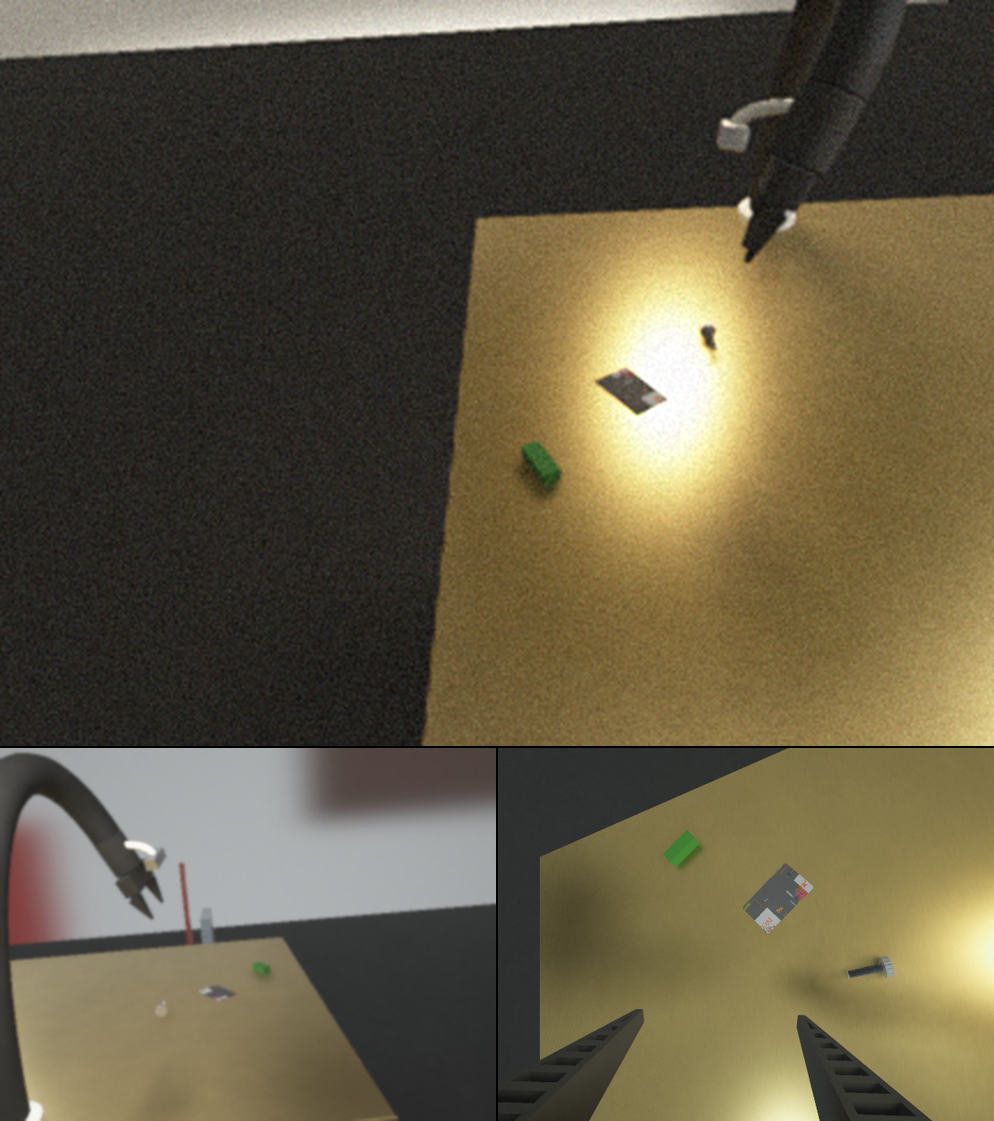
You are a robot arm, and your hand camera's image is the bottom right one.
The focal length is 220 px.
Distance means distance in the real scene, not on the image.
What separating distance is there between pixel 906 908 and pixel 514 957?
93.78 inches

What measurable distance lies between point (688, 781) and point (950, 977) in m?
1.596

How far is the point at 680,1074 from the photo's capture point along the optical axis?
320mm

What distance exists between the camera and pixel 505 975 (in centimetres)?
167.8

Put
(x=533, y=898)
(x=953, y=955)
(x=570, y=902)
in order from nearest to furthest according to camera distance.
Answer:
1. (x=953, y=955)
2. (x=570, y=902)
3. (x=533, y=898)

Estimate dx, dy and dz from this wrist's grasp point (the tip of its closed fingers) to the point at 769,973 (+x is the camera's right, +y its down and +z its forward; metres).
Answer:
(0.043, 0.013, 0.194)

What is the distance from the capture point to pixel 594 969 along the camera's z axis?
39.2cm

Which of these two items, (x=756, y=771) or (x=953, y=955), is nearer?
(x=953, y=955)

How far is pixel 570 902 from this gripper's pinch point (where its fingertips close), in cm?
47.2

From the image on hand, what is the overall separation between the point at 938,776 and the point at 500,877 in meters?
2.760

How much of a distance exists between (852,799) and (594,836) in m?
0.451

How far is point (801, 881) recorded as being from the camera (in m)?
0.299

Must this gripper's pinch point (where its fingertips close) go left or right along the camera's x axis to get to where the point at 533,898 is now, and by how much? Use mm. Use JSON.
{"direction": "left", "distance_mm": 1587}

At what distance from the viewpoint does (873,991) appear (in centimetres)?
25.9

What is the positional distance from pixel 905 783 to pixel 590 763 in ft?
7.284

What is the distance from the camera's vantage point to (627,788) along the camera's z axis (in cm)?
151.7

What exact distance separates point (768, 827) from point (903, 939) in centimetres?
22.8

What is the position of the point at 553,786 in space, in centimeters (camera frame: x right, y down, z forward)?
(-151.5, -116.6, 176.9)

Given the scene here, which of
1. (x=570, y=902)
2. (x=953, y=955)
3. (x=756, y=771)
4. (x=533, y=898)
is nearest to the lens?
(x=953, y=955)

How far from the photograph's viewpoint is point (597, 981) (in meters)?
0.387

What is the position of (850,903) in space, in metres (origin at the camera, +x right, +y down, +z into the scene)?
(0.130, -0.038, 0.277)

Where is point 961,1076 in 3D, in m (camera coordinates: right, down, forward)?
(0.218, 0.144, 0.227)

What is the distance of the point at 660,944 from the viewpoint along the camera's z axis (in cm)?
35.6

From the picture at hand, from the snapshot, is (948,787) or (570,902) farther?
(570,902)

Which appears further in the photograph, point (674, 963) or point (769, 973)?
point (674, 963)

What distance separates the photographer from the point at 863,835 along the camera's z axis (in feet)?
0.927
